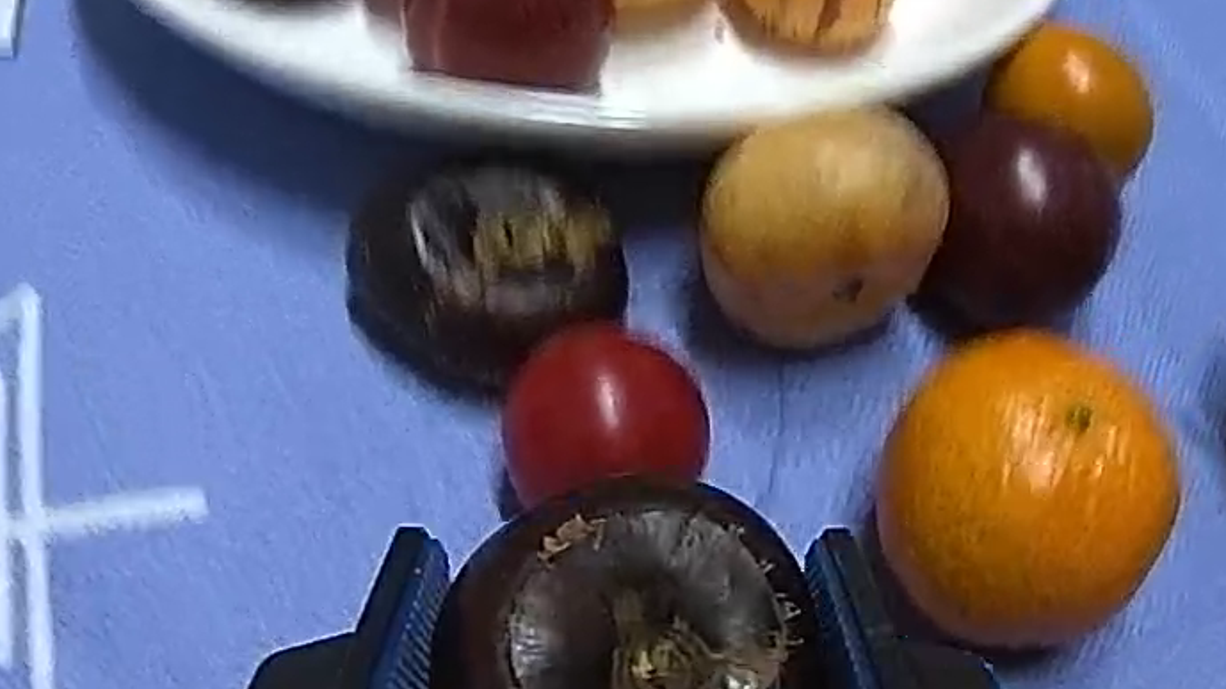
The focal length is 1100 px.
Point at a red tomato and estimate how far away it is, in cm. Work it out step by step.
Location: (607, 415)
Opposite edges: (500, 427), (699, 390)
Span in the image = sqrt((699 - 500)^2 + (427 - 390)^2) = 202 px
Real span: about 3.0 cm
Distance from the camera = focal length * real span / span in the image = 1100 * 3.0 / 202 = 16.3 cm
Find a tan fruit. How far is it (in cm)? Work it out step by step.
Location: (824, 228)
Opposite edges: (698, 250), (947, 218)
Span in the image = sqrt((947 - 698)^2 + (250 - 218)^2) = 251 px
Real span: about 4.1 cm
Distance from the camera = focal length * real span / span in the image = 1100 * 4.1 / 251 = 18.0 cm
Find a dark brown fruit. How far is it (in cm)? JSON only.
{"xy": [629, 664], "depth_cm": 9.8}
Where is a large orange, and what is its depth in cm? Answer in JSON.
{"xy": [1029, 490], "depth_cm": 14.1}
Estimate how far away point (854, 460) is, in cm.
18.2
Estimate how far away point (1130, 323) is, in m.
0.207
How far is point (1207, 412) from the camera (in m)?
0.195
